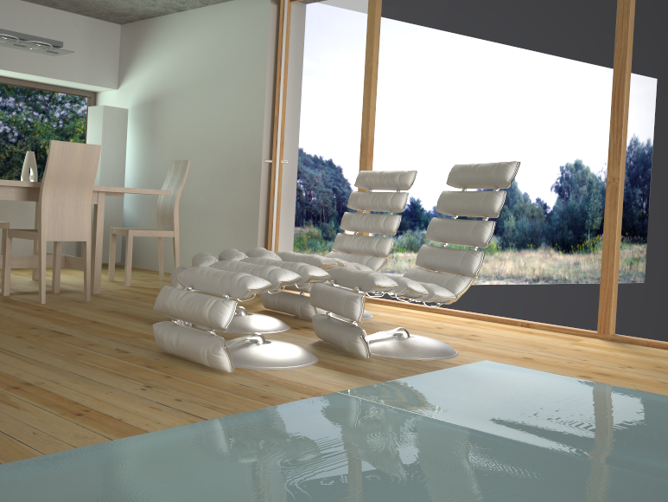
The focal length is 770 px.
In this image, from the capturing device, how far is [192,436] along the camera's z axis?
7.36 feet

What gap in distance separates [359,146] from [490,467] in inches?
811

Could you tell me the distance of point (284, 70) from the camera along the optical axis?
548 cm

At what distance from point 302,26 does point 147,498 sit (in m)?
5.43

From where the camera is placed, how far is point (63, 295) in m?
5.13

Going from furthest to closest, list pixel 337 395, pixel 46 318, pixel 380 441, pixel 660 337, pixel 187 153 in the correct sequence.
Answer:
1. pixel 187 153
2. pixel 660 337
3. pixel 46 318
4. pixel 337 395
5. pixel 380 441

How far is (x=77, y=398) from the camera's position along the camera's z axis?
2.57 m

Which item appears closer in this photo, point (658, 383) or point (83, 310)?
point (658, 383)

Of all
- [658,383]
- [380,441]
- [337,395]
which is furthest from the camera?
[658,383]

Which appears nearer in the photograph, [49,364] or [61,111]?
[49,364]

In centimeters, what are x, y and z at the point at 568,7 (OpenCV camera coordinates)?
(145, -151, 478)

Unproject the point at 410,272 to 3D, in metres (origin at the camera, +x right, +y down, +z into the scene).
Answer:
(0.40, 0.11, 4.12)

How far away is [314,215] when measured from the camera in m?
21.7

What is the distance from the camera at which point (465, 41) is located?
5247 mm

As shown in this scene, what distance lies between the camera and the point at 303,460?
2109 millimetres

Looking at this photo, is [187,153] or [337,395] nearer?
[337,395]

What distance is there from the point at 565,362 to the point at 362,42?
19525 millimetres

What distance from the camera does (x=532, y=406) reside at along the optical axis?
9.48 ft

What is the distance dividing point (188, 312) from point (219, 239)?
356cm

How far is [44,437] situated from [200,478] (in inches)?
21.1

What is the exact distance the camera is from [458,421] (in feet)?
8.58

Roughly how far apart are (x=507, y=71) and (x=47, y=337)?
3.30 m

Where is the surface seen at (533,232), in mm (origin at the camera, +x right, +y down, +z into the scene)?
(1267, -120, 4944)
